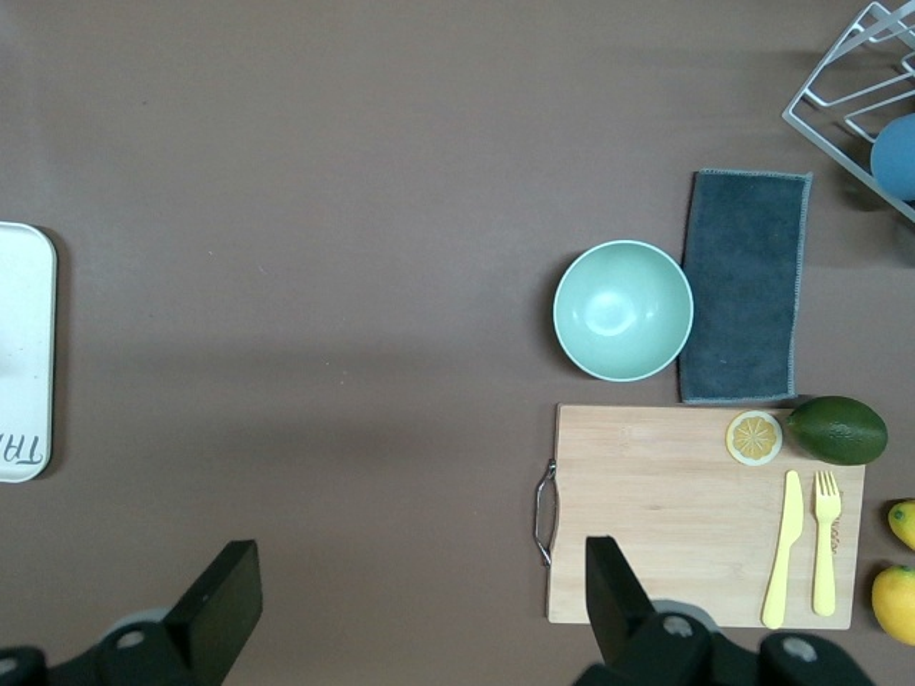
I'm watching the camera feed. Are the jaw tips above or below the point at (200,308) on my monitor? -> below
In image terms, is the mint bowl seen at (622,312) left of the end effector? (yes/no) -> no
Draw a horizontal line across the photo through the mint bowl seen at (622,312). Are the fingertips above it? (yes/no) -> no
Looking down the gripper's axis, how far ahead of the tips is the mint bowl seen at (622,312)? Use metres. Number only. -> 0.404
